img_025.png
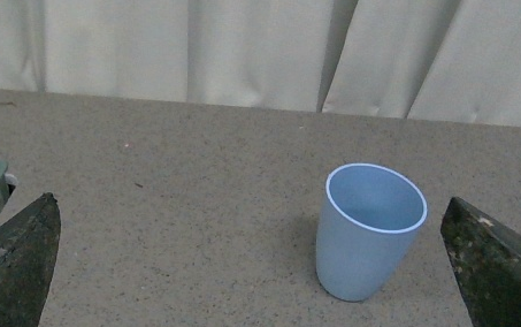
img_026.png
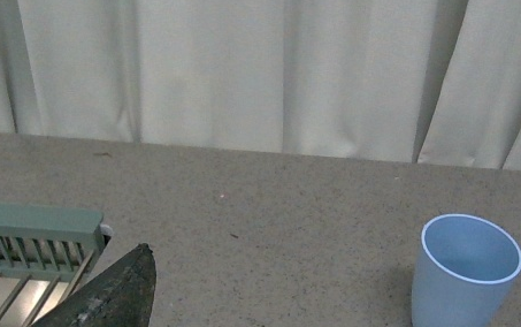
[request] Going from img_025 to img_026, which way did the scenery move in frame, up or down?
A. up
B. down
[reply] B. down
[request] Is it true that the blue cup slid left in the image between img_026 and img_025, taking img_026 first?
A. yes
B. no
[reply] A. yes
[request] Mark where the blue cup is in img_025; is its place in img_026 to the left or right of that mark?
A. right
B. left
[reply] A. right
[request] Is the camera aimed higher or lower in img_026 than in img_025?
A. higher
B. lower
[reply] A. higher
